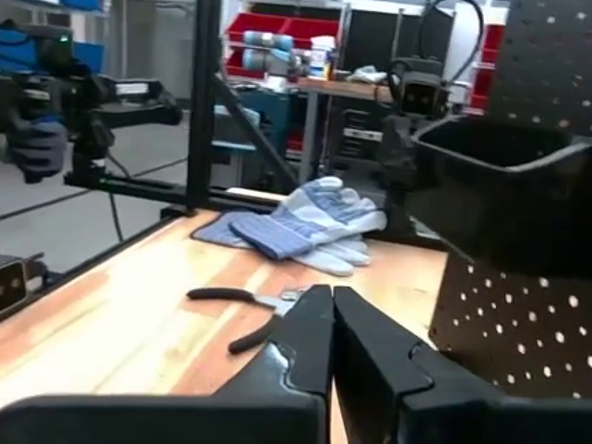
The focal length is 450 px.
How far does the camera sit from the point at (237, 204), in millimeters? 807 mm
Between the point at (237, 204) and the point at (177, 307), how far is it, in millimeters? 363 mm
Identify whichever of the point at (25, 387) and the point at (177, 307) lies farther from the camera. the point at (177, 307)
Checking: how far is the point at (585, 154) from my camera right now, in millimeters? 153 mm
